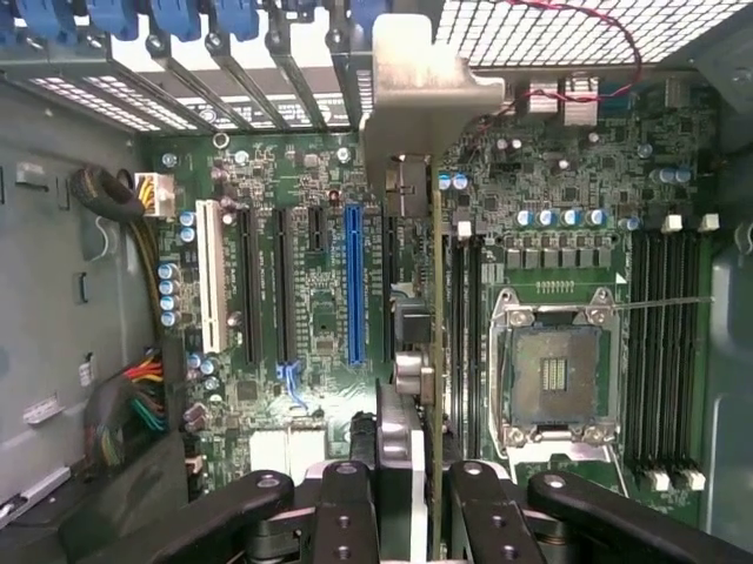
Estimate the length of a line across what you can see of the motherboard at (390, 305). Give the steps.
Actual size ≈ 31.5 cm
Edge pixels: (163, 308), (706, 303)
Apparent size = √((706 − 163)² + (308 − 303)²) = 543 px
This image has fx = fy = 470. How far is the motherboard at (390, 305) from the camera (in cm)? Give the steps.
Distance from the camera = focal length × actual size / apparent size = 470 × 31.5 / 543 = 27.3 cm
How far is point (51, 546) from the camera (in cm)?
16.1
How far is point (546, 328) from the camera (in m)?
0.267
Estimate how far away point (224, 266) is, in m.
0.269
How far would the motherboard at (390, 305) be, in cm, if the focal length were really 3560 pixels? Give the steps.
Distance from the camera = focal length × actual size / apparent size = 3560 × 31.5 / 543 = 206.5 cm
